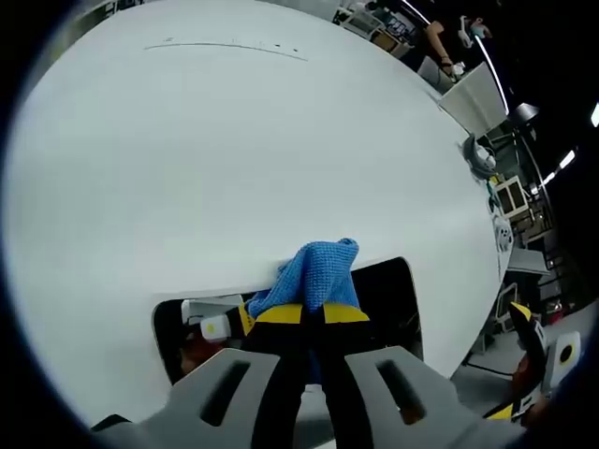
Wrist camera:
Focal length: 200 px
Can you estimate how far the spot at pixel x=343, y=180 is from the spot at pixel x=348, y=224, in millimetres?

49 millimeters

How distant is the spot at pixel x=435, y=365 from the spot at pixel x=391, y=161, in millimetres?

299 millimeters

Are the camera and the spot at pixel x=435, y=365 separated by more than 90 millimeters? Answer yes or no.

yes

What distance is the spot at pixel x=343, y=180 from the camera at, in millimetres?

199 millimeters

How far away from the viewer does the spot at pixel x=403, y=177 sit, in millimetres?

256 millimeters

the spot at pixel x=302, y=255 vs the spot at pixel x=348, y=224, which is further away

the spot at pixel x=348, y=224

For this photo, is the spot at pixel x=391, y=161 or the spot at pixel x=294, y=149 closer to the camera?

the spot at pixel x=294, y=149

